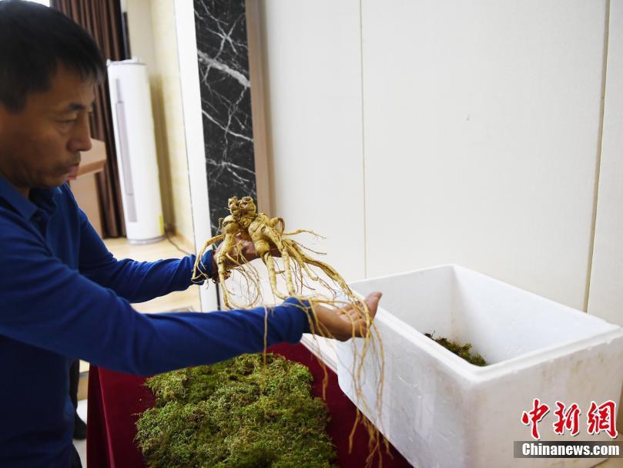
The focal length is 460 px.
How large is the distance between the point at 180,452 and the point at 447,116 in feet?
3.71

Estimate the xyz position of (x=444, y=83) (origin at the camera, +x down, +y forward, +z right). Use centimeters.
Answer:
(-44, 135, 39)

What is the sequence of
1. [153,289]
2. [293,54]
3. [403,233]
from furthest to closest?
1. [293,54]
2. [403,233]
3. [153,289]

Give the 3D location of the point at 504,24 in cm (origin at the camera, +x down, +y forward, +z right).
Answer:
(-52, 115, 48)

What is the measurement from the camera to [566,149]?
3.45 feet

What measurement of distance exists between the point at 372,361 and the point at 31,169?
0.76 meters

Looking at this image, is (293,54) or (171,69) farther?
(171,69)

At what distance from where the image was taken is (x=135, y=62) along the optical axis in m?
4.90

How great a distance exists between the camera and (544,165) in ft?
3.63

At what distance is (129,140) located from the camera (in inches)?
198

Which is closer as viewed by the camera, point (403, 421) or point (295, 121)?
point (403, 421)

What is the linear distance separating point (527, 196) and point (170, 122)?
4.64 m

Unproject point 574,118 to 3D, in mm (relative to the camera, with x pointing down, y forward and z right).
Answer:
(-253, 1022, 575)

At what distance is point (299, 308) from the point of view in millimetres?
824

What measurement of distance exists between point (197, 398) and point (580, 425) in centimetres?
88

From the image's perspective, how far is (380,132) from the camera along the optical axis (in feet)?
5.46

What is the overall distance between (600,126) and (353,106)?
39.0 inches

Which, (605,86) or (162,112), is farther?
(162,112)

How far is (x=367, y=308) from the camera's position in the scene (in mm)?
864

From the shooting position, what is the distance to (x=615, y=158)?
3.15 feet

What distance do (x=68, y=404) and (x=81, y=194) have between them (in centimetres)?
446

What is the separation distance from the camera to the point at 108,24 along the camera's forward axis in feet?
17.2

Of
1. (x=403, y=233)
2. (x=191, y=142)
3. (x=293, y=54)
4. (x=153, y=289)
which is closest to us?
(x=153, y=289)
